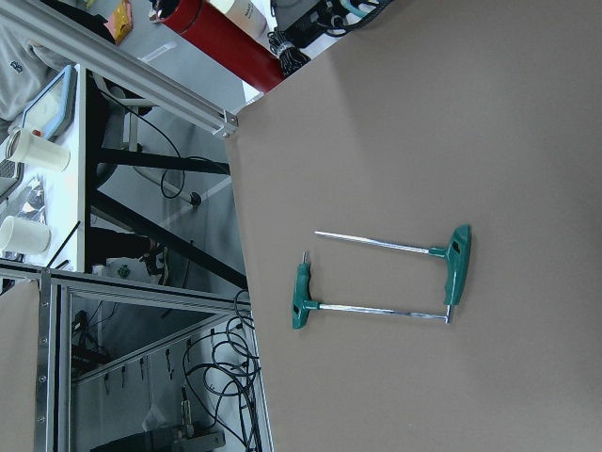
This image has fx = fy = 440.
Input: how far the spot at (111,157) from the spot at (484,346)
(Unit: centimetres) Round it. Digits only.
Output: 125
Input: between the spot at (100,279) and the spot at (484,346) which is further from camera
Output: spot at (100,279)
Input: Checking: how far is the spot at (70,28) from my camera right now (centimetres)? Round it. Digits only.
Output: 50
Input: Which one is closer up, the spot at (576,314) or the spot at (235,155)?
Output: spot at (576,314)
